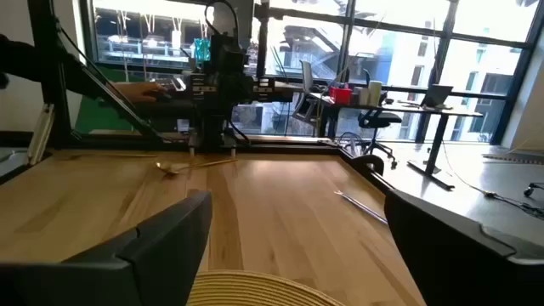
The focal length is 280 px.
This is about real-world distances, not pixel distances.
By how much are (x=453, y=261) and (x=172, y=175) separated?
1.884 feet

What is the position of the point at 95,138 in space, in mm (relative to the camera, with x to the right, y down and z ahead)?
(-463, -39, 695)

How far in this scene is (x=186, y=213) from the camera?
83mm

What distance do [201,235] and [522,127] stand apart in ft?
19.568

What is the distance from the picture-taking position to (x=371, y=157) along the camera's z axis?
72.0 cm

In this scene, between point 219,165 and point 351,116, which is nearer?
point 219,165

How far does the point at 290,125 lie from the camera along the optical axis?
11.487ft

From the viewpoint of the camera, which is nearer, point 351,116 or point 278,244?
point 278,244

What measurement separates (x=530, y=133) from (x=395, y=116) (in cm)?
282.7

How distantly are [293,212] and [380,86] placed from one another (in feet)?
7.702

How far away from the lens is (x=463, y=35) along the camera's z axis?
3.987 m

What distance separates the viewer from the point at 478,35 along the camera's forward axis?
13.264 feet

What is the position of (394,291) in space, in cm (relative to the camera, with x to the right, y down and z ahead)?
(14.3, 16.9, 33.2)

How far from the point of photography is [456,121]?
4.492 meters

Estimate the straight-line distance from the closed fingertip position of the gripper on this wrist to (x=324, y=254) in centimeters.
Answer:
30.9

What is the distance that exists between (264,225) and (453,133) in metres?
5.079

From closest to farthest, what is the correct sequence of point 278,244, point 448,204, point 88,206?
point 278,244, point 88,206, point 448,204

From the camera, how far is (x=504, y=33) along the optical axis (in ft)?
13.551

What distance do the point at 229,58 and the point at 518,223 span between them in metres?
2.983

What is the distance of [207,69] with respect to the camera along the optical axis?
626 millimetres

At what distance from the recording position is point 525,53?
170.35 inches

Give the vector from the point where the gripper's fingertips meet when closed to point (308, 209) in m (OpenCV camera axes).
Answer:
(0.046, 0.083, 0.391)

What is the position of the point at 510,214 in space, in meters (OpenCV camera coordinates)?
(2.167, 0.568, 2.529)

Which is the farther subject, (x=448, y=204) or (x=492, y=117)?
(x=492, y=117)

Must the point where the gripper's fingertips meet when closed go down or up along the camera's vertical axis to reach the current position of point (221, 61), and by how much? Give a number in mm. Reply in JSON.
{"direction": "up", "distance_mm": 212}

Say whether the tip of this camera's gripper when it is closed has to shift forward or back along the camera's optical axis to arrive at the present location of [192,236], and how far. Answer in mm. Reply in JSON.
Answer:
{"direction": "back", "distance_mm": 22}

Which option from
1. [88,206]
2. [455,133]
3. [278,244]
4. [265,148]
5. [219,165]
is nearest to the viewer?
[278,244]
